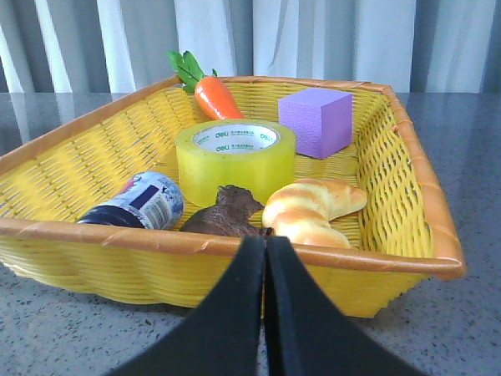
Project the fingertip-to-brown lump-shaped toy @ column 221, row 213 vector onto the approach axis: how long is it?
a: 10 centimeters
b: 6 centimeters
c: 16 centimeters
d: 27 centimeters
Answer: c
Is the dark blue label @ column 141, row 202 on the left or right of the gripper as seen in the photo?
a: right
b: left
Answer: b
Quick sanity check: is the yellow basket @ column 109, row 263 closer than 30 centimeters to the end effector tips?
a: No
b: Yes
Answer: b
How far forward of the tool tip is the carrot @ column 213, row 92, along the tool axis?
a: 41 centimeters
b: 19 centimeters
Answer: a
Relative to the fingertips, is the tape @ column 235, row 161 or the croissant @ column 309, row 210 nearer?
a: the croissant
b: the tape
Answer: a
how far left or right do the fingers have to go to be in line with the purple cube @ column 316, row 121
a: 5 centimeters right
b: 5 centimeters left
Answer: a
how far left or right do the fingers have to go to be in line with the brown lump-shaped toy @ column 221, row 213
a: 3 centimeters right
b: 3 centimeters left
Answer: b
